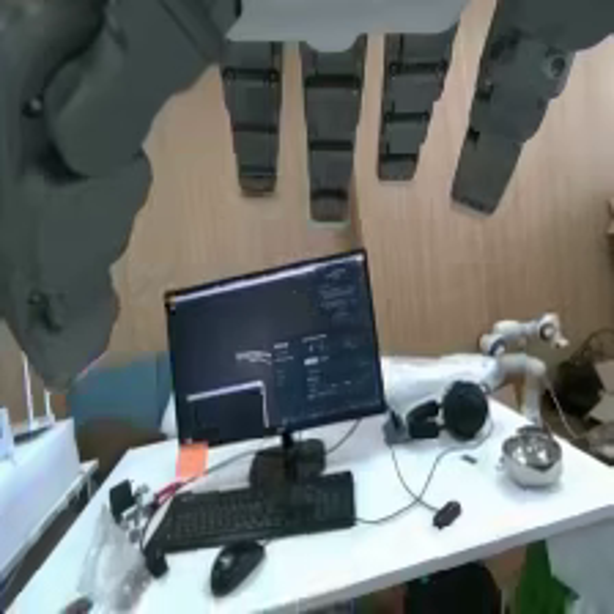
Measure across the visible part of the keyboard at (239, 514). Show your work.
Physical size: about 42.6 cm
Edge pixels: (160, 525), (353, 499)
Size in pixels = sqrt((353 - 160)^2 + (525 - 499)^2) = 195 px
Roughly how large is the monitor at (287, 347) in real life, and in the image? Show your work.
Physical size: about 53.0 cm
Edge pixels: (171, 364), (375, 335)
Size in pixels = sqrt((375 - 171)^2 + (364 - 335)^2) = 206 px
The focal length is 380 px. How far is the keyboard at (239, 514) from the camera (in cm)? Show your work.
Depth = focal length * physical size / size in pixels = 380 * 42.6 / 195 = 83.0 cm
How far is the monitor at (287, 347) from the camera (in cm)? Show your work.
Depth = focal length * physical size / size in pixels = 380 * 53.0 / 206 = 97.8 cm
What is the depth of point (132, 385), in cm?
236.6
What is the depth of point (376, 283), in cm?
248.4
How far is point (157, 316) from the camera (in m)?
2.566
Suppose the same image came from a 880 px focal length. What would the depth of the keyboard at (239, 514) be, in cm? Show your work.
Depth = focal length * physical size / size in pixels = 880 * 42.6 / 195 = 192.2 cm
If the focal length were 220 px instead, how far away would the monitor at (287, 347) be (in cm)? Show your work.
Depth = focal length * physical size / size in pixels = 220 * 53.0 / 206 = 56.6 cm
